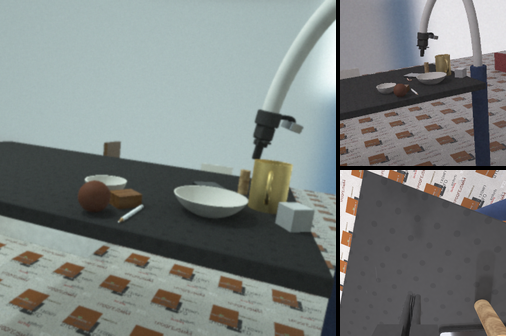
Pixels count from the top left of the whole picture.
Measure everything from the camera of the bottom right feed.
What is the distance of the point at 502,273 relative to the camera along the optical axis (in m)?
0.176

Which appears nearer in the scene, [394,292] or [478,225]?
[478,225]

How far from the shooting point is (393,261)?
0.193m

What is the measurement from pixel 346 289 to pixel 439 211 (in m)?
0.235

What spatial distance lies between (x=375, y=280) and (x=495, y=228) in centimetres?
22.1

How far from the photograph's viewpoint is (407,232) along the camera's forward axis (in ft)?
0.582

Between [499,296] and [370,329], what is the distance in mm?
272

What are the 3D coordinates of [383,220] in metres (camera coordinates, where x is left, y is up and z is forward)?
(0.066, 0.053, 0.177)

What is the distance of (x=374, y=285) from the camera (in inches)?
8.30

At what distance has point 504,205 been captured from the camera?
41.0 cm

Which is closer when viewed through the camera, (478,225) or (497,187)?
(478,225)

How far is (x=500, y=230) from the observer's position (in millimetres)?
161

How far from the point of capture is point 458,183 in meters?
0.817

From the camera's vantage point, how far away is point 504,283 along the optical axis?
0.592ft

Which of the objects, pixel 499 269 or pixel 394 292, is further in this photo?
pixel 394 292

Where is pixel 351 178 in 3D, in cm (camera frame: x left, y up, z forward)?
(59.2, 61.9, 89.3)

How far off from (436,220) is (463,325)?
200 mm

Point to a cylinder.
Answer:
[490,319]
